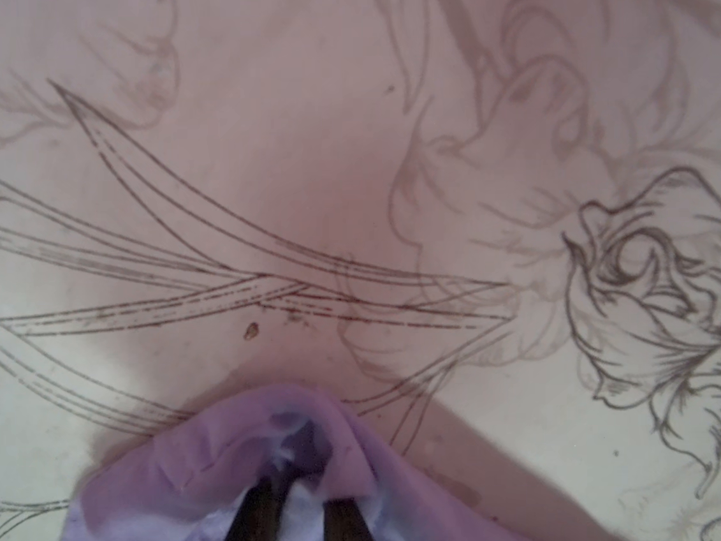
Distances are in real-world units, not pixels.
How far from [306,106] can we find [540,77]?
0.132 ft

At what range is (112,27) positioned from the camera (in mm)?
61

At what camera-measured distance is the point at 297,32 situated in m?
0.07

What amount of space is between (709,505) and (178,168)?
16.0cm

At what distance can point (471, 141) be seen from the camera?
0.08m

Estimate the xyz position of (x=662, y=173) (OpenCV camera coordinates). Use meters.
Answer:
(0.056, -0.017, 0.090)

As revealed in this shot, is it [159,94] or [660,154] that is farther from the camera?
[660,154]

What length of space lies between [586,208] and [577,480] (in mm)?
70

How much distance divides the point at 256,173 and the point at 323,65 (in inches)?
0.79

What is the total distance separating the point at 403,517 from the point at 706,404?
7.9 centimetres

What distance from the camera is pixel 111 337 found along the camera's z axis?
0.08 metres

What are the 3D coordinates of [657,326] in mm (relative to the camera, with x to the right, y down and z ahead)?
(64, 12, 104)

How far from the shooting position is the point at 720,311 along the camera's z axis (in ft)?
0.35

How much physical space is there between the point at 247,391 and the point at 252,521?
0.02 metres

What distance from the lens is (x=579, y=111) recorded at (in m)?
0.08

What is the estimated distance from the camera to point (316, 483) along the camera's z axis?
3.49 inches

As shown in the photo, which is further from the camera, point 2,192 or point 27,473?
point 27,473

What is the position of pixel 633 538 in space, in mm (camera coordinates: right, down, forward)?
(76, 71, 133)

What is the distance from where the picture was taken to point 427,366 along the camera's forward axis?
0.10 meters

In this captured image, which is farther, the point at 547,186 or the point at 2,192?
the point at 547,186

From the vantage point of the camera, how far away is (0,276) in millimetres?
70
